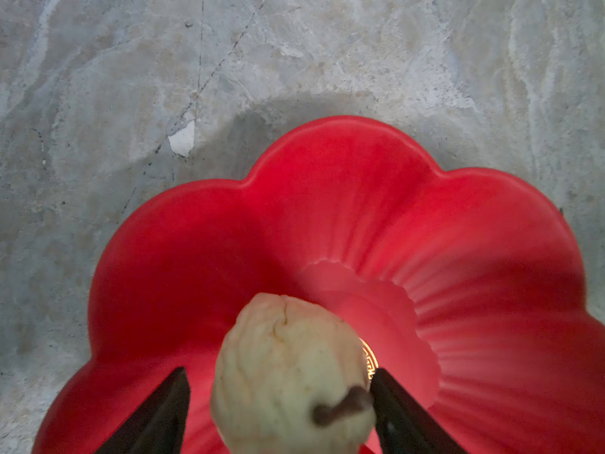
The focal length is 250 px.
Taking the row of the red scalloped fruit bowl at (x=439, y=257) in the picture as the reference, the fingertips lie below it.
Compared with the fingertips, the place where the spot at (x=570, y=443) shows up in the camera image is lower.
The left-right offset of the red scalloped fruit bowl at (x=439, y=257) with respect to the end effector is 3.5 inches right.
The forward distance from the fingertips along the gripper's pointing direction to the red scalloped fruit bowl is 2.3 inches.
